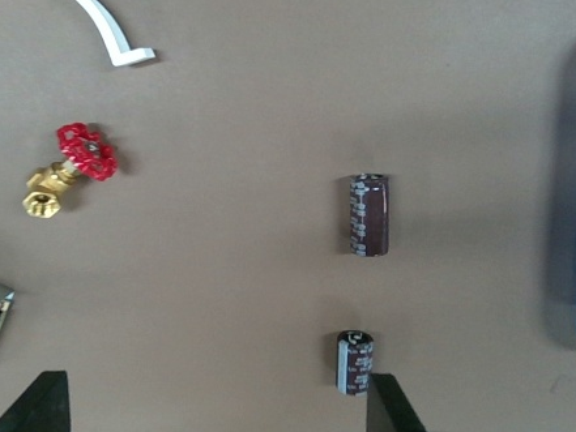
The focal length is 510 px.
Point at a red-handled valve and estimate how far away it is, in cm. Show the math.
Pixel: (90, 157)
Edge pixels: (31, 189), (101, 141)
Size in pixels = √((101 - 31)² + (189 - 141)²) = 85 px
Physical size ≈ 6.6 cm
Depth = focal length · physical size / size in pixels = 510 · 6.6 / 85 = 39.6 cm
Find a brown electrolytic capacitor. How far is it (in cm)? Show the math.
Pixel: (368, 187)
Edge pixels: (369, 174), (369, 256)
Size in pixels = 256 - 174 = 82 px
Physical size ≈ 6.4 cm
Depth = focal length · physical size / size in pixels = 510 · 6.4 / 82 = 39.8 cm
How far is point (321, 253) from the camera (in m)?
0.426
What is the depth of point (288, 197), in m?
0.416
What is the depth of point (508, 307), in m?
0.433
